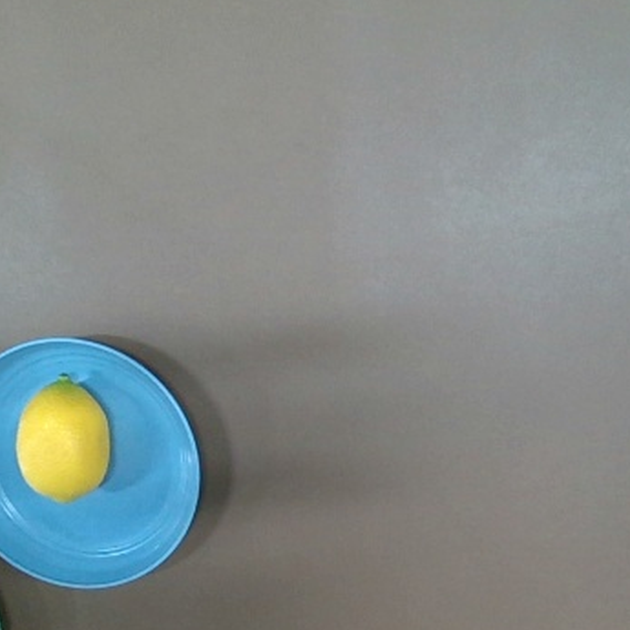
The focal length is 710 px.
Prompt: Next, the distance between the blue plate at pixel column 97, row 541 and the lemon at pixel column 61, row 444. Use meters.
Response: About 0.107 m apart.

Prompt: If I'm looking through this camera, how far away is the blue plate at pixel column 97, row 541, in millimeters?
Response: Around 562 mm.

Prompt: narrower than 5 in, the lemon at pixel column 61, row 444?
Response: yep

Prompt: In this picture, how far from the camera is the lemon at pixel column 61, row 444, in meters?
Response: The camera is 0.489 m from the lemon at pixel column 61, row 444.

